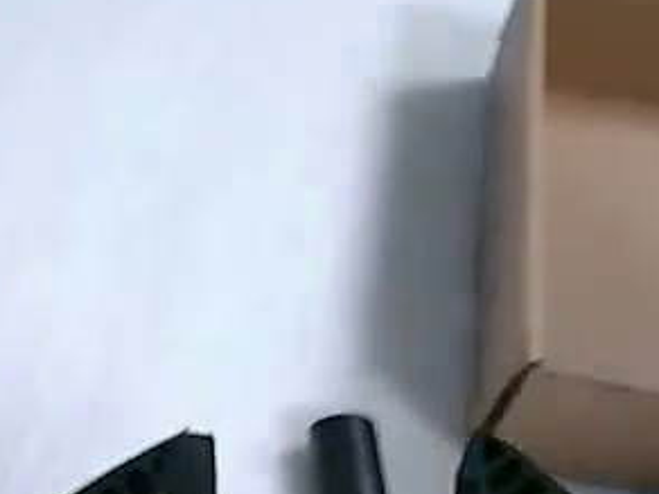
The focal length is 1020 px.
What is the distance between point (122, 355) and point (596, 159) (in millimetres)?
175

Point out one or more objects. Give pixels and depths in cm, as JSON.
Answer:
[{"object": "loose sleeve", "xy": [348, 488], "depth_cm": 24.8}]

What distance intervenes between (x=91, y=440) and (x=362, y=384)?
0.251 feet

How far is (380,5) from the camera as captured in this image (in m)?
0.393

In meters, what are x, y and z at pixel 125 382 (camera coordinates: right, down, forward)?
(-0.056, 0.037, 0.274)

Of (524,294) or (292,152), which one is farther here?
(292,152)

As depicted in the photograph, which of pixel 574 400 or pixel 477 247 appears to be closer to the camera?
pixel 574 400

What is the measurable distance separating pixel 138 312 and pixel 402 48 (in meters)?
0.152

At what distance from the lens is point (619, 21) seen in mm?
351

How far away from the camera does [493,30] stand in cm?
39.3

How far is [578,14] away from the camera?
0.350 metres

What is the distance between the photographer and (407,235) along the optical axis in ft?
1.058

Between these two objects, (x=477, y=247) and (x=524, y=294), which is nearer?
(x=524, y=294)

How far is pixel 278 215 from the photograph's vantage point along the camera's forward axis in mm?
320

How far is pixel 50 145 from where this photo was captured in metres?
0.324

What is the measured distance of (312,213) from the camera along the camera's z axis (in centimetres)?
32.3

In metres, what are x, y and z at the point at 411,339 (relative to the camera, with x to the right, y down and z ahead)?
(0.024, 0.027, 0.298)

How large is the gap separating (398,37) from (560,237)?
4.09 inches
